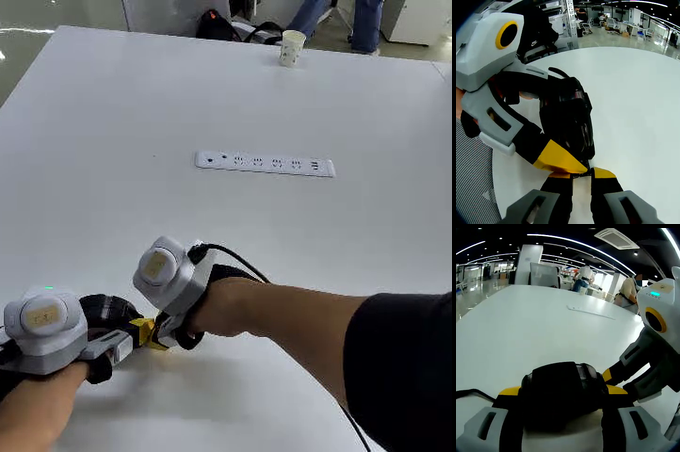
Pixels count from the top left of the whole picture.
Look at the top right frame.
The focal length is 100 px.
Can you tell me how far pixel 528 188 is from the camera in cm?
11.5

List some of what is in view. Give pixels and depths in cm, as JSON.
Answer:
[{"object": "case", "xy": [566, 116], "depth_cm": 8.8}]

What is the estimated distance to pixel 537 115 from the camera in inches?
7.86

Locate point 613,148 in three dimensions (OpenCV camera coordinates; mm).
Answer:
(65, 53, 126)

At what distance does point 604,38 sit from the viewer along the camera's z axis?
7.461 ft

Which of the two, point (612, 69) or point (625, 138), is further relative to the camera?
point (612, 69)

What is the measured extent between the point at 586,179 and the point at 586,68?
0.822 ft

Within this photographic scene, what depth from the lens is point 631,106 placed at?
154 mm

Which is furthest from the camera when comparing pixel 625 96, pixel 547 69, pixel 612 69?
pixel 547 69

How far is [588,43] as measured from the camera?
7.017ft

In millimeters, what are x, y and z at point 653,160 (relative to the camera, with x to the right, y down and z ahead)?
(130, 75, 95)

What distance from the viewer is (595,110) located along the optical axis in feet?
0.54

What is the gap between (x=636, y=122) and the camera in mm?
136

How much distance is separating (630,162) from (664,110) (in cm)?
13.7

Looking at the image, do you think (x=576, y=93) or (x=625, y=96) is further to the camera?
(x=625, y=96)

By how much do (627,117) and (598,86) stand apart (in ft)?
0.29

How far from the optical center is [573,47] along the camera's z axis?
0.72 meters

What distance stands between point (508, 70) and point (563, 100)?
3.35 inches
